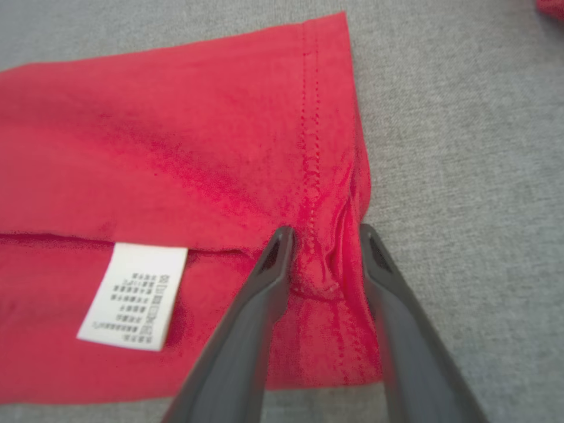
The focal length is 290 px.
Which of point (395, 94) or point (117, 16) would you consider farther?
point (117, 16)

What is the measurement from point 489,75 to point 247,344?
126 millimetres

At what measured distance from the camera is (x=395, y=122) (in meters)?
0.11

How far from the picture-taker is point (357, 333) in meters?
0.09

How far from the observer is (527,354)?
0.07 metres

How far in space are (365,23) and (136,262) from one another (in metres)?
0.14

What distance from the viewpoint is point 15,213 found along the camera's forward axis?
0.13 meters

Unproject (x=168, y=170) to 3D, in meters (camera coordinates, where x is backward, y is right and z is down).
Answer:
(-0.122, -0.045, -0.016)

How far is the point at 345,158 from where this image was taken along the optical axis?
10.3cm

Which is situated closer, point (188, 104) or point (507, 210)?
point (507, 210)

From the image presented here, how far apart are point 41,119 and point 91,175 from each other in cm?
4.4

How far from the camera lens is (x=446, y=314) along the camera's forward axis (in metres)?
0.08

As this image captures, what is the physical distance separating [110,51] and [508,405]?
0.763 feet

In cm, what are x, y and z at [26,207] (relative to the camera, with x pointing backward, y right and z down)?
(-12.7, -10.5, -0.2)

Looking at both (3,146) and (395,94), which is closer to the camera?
(395,94)

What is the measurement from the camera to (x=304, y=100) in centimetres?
11.3

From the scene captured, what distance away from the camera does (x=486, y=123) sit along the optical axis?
9.7 cm

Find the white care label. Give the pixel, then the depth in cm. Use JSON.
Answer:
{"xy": [135, 293], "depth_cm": 10.4}
